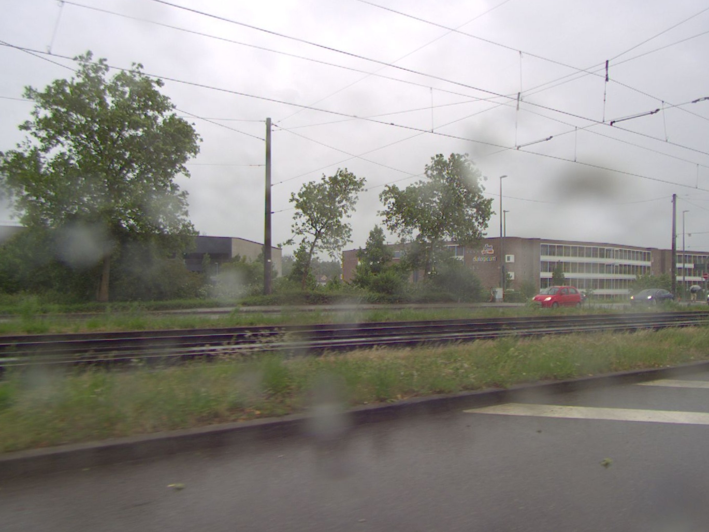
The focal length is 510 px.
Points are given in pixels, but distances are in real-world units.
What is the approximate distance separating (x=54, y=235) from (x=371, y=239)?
94.1 feet

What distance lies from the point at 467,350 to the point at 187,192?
24.2 m

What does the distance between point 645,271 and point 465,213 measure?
4491cm

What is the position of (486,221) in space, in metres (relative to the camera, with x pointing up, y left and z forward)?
(3.26, -10.10, 39.71)

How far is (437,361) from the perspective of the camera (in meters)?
7.39

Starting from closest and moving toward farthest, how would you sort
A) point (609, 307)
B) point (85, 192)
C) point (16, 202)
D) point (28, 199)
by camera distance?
point (609, 307) → point (28, 199) → point (16, 202) → point (85, 192)

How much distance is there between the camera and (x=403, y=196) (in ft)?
135

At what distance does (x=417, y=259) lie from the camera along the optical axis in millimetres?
40651

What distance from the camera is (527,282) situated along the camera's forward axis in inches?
3146

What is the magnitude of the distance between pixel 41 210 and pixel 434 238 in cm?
2834

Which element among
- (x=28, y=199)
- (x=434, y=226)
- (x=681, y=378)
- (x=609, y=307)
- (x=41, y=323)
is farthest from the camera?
(x=434, y=226)

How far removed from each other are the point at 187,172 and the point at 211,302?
291 inches

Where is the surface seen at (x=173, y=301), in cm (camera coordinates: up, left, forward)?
(-198, 1044, 2907)

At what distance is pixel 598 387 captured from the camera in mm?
7280

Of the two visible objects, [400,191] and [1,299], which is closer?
[1,299]

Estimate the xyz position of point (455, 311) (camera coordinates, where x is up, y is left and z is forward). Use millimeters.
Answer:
(-1546, -3580, 18230)

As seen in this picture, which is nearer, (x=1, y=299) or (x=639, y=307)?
(x=639, y=307)

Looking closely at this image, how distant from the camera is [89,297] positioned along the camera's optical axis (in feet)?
95.5

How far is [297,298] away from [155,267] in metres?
9.65

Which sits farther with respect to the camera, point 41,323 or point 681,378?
point 41,323

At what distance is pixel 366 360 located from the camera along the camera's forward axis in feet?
24.1

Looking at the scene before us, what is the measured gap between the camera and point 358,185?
34.4 metres

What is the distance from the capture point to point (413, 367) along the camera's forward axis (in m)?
6.74
